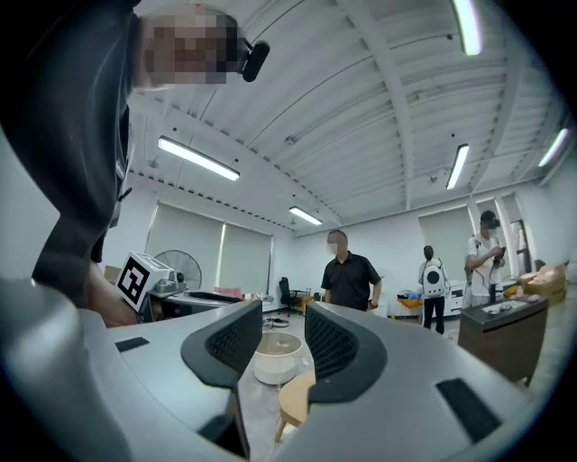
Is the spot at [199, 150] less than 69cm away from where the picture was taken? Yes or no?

no

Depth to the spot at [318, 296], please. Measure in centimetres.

It's about 388.8cm away.

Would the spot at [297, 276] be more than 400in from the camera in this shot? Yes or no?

no

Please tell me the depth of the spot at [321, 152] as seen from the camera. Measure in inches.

Maybe 67.7in.

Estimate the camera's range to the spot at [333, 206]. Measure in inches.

It's 126.7in away.

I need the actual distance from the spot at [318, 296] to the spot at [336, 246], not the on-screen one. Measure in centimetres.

322.2cm or so.

